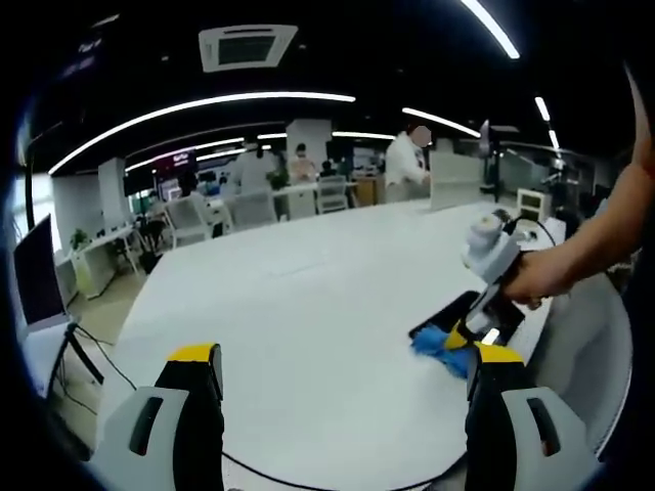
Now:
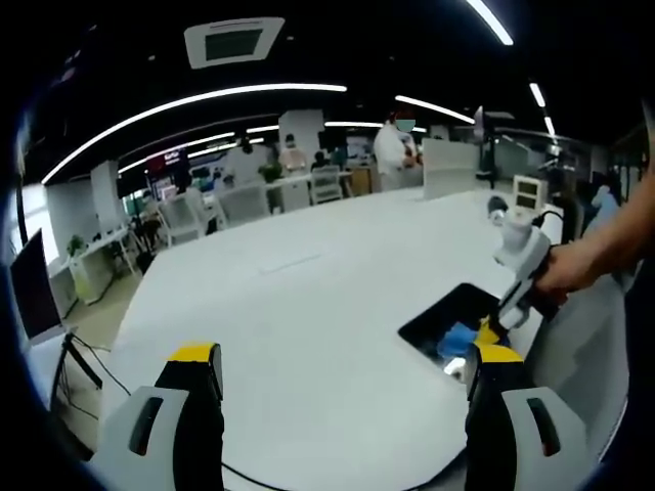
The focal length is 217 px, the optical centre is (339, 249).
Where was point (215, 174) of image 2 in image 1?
[221, 179]
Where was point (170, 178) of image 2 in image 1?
[176, 180]
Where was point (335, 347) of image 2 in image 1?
[340, 349]
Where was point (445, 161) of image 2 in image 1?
[450, 174]
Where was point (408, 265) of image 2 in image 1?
[413, 274]
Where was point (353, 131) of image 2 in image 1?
[360, 142]
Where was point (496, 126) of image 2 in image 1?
[502, 140]
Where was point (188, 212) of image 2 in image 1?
[195, 214]
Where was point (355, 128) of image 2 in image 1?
[362, 139]
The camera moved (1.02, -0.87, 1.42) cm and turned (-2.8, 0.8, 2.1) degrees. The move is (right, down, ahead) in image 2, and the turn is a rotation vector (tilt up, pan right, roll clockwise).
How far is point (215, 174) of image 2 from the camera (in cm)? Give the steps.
In image 1: (221, 179)
Lens distortion: too large to triangulate
Estimated depth ≈ 470.7 cm
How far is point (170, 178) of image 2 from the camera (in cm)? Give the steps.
In image 1: (176, 180)
Lens distortion: too large to triangulate
Estimated depth ≈ 215.0 cm
